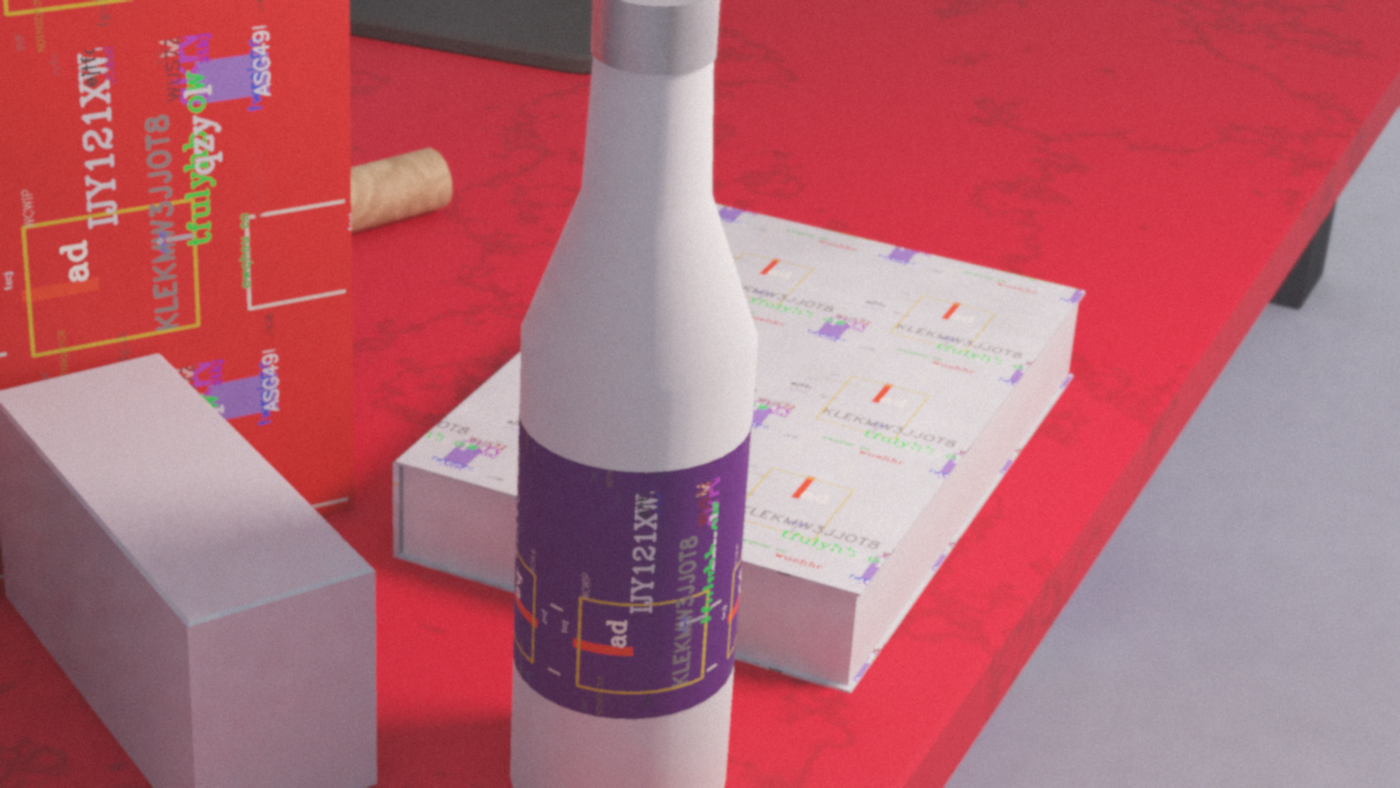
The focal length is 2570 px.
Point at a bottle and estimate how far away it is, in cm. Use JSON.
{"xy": [634, 435], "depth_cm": 63.1}
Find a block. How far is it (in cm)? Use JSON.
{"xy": [186, 585], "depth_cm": 66.0}
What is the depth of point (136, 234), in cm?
74.9
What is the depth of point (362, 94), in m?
1.138
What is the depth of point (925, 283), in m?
0.922
